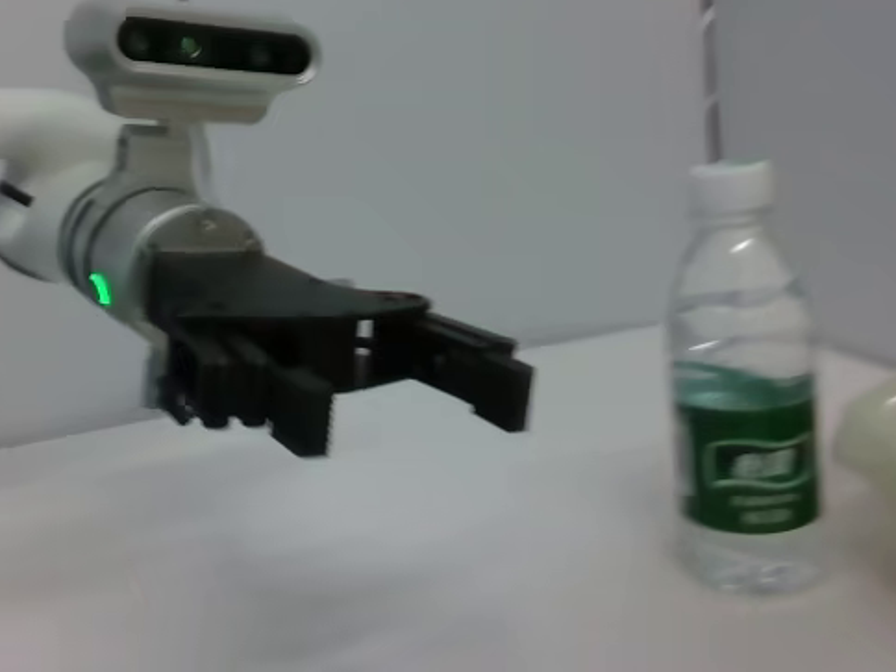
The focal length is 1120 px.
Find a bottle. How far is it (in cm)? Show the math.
Location: (739, 324)
Edge pixels: (733, 163), (752, 593)
Apparent size = √((752 - 733)² + (593 - 163)²) = 430 px
Real size ≈ 17.8 cm
Depth = focal length × real size / apparent size = 1120 × 17.8 / 430 = 46.4 cm
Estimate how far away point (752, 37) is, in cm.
82.9
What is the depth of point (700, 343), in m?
0.46
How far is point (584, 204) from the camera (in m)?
0.89
